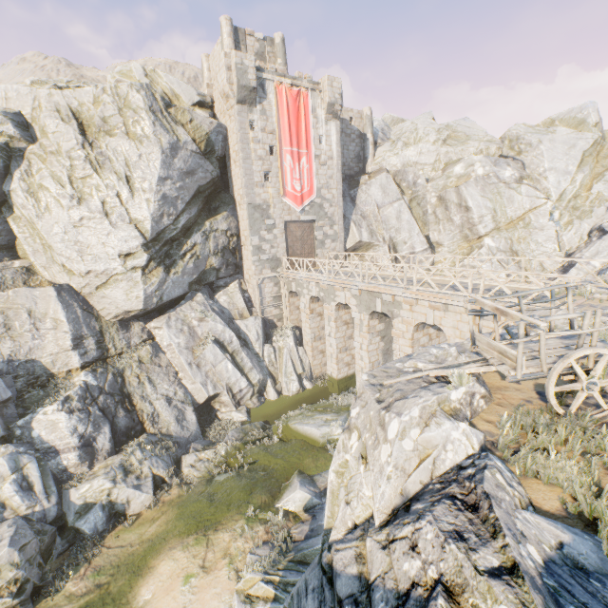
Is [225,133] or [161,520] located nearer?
[161,520]

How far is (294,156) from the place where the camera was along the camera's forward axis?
23375 mm

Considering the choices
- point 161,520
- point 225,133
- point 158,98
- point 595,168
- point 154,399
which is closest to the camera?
point 161,520

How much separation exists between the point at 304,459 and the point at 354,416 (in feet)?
33.5

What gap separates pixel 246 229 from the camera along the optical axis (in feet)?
75.2

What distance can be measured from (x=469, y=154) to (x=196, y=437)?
34132mm

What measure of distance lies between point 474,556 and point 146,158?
22291mm

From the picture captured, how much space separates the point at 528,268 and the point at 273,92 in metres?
24.4

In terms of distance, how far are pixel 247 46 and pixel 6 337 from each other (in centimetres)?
2744

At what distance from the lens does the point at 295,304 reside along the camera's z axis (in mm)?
25172

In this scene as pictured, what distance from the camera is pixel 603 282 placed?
11.7 m

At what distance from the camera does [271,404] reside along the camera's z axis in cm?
2108

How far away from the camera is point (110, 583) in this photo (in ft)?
34.3

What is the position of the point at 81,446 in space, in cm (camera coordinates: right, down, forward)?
(-1056, 673, 1441)

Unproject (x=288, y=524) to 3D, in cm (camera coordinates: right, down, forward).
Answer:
(-56, 794, 1093)

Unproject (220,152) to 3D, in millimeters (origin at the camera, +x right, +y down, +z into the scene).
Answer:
(-6075, -11075, 22219)

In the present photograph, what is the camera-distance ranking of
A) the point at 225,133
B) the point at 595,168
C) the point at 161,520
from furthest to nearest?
1. the point at 595,168
2. the point at 225,133
3. the point at 161,520

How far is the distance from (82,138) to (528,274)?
77.8 feet

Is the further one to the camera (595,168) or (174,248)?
(595,168)

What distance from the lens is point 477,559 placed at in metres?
2.59

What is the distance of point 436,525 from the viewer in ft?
9.86

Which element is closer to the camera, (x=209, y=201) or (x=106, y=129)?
(x=106, y=129)

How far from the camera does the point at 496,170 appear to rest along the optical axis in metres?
27.3
